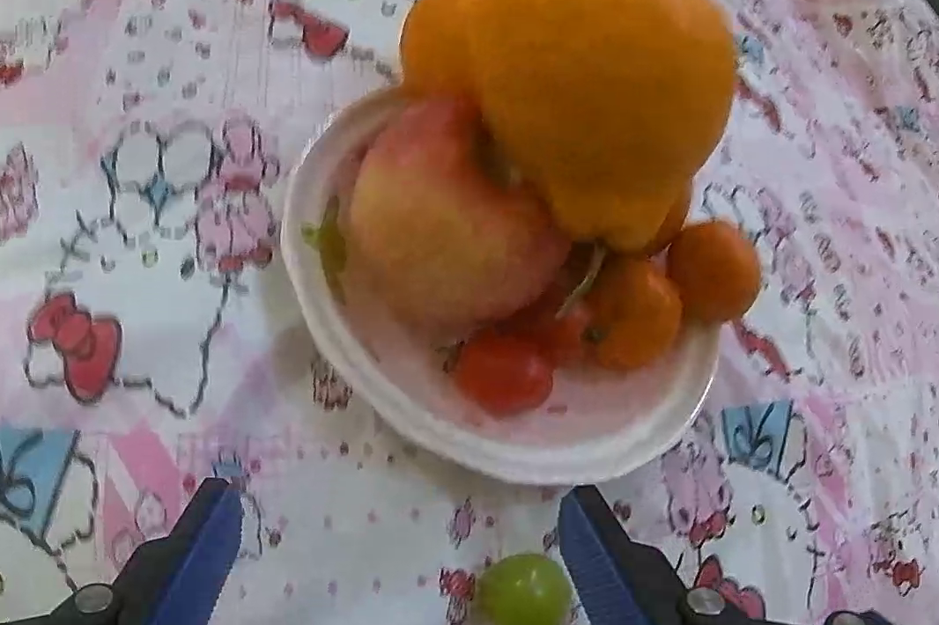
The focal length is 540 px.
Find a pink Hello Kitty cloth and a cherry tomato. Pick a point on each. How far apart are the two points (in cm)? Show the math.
Pink Hello Kitty cloth: pixel (69, 332), depth ~ 16.8 cm
Cherry tomato: pixel (505, 371), depth ~ 19.1 cm
Difference across the image ~ 15.6 cm
Depth difference = 19.1 - 16.8 = 2.3 cm
Distance = sqrt(difference across the image**2 + depth difference**2) = sqrt(15.6**2 + 2.3**2) = 15.8 cm
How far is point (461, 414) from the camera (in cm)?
19.6
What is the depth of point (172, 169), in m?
0.213
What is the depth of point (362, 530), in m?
0.180
